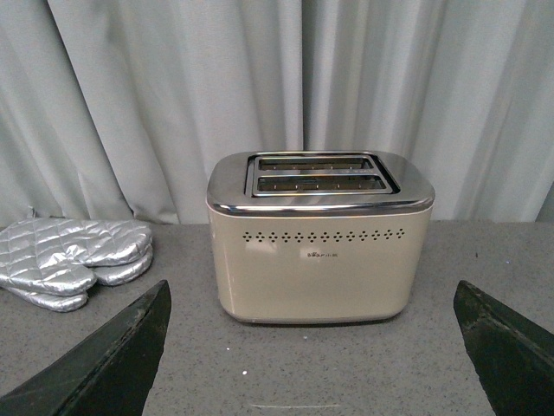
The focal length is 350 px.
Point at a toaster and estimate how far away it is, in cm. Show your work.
Position in the image: (320, 235)
Opposite edges: (211, 237), (424, 237)
Apparent size = 424 - 211 = 213 px
True size ≈ 23.3 cm
Distance = focal length * true size / apparent size = 350 * 23.3 / 213 = 38.3 cm
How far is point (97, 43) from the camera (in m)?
0.468
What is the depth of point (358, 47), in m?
0.530
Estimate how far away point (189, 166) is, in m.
0.611
